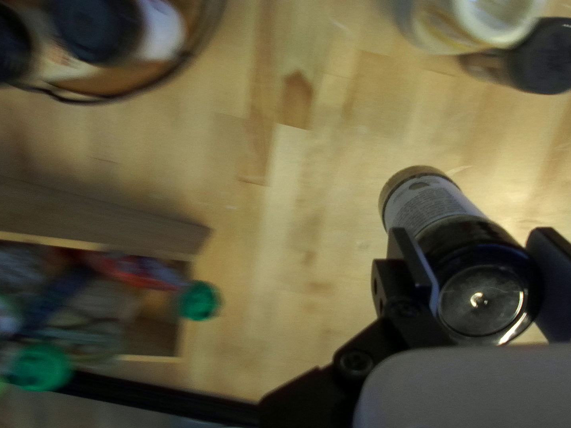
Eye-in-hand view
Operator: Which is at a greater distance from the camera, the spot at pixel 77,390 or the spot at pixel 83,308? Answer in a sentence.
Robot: The spot at pixel 77,390 is further away.
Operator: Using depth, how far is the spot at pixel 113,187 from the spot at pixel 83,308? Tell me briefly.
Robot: Roughly 117 mm in a straight line.
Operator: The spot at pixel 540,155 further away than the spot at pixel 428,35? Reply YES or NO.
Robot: YES
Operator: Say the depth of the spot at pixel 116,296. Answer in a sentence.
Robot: That's 382 mm.
